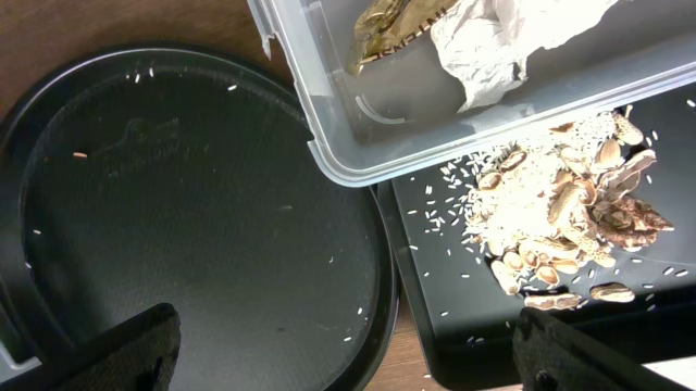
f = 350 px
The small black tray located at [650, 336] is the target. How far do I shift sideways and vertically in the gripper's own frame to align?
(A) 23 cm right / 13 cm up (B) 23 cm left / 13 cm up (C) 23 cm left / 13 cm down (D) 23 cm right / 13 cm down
(D)
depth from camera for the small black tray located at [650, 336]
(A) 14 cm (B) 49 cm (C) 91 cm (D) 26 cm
(D)
